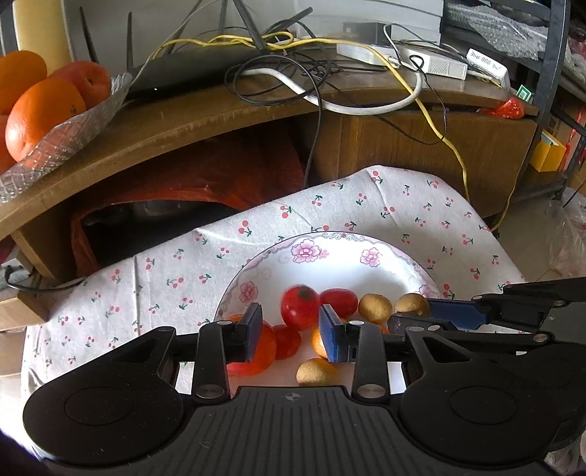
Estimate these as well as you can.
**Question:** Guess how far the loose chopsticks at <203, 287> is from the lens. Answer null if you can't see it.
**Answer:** null

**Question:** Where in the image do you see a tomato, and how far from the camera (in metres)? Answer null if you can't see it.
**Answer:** <299, 306>, 0.204 m

